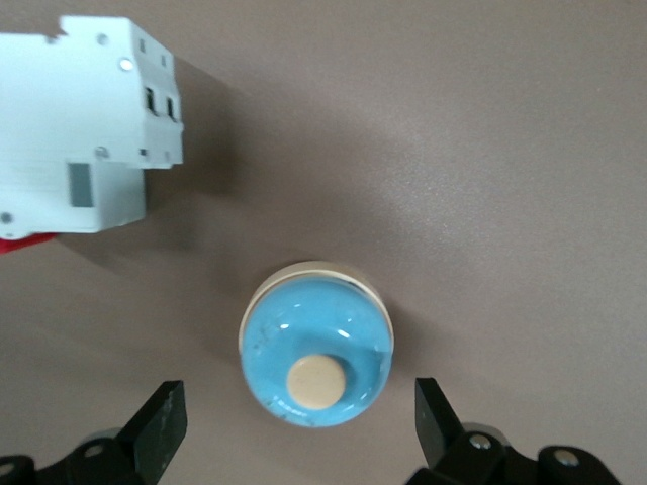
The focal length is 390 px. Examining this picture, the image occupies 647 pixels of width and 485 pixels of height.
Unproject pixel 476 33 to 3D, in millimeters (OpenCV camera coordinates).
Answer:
(58, -81, 149)

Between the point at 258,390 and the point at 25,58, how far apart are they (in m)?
0.131

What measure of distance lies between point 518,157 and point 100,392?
0.680 ft

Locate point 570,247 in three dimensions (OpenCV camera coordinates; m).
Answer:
(0.104, 0.001, 0.165)

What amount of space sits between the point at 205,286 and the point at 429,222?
98mm

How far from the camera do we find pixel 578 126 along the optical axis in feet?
0.509

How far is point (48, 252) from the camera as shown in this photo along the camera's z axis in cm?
16.2

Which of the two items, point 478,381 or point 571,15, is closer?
point 571,15

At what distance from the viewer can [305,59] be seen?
15.0cm

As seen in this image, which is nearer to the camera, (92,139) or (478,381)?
(92,139)

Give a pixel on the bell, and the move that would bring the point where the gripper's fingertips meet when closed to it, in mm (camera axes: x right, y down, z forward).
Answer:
[315, 358], offset (7, -21, -30)

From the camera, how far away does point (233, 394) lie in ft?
0.577

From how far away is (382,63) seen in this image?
0.493 ft

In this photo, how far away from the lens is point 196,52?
0.487ft

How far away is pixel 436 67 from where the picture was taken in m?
0.151

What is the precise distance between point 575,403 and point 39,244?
24.6cm

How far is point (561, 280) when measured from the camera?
0.549 feet
